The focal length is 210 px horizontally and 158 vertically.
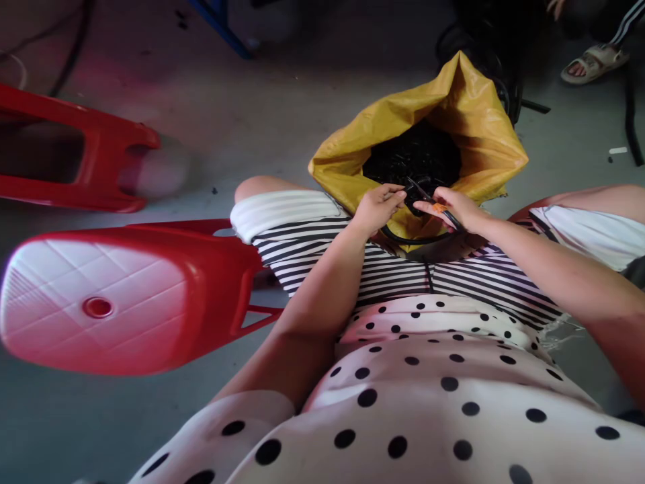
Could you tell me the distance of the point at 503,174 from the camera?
0.32 metres

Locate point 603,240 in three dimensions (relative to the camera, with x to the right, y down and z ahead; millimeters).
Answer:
(366, -2, 169)

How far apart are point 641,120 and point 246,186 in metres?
1.29

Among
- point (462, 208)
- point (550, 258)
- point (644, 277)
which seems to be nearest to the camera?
point (550, 258)

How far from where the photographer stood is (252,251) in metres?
0.51

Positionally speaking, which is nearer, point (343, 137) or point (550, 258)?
point (550, 258)

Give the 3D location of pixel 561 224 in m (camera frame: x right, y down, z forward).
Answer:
(0.330, -0.033, 0.202)

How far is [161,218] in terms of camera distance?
108.0cm

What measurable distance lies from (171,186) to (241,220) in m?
0.72

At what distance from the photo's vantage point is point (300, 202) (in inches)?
15.63

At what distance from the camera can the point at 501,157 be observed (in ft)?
1.16

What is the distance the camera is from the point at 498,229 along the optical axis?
0.24m

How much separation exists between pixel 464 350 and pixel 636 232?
1.031ft

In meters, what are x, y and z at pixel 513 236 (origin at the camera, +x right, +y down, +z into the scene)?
(0.254, -0.010, 0.223)

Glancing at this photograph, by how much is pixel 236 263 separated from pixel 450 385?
0.43 metres

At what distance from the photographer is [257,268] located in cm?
52.5

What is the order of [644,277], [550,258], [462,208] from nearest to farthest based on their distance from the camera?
[550,258] < [462,208] < [644,277]

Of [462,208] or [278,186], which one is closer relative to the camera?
[462,208]

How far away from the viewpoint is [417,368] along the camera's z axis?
165 millimetres

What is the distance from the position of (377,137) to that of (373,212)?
26.6 cm

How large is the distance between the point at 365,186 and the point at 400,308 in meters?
0.38

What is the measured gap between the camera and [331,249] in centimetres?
35.1
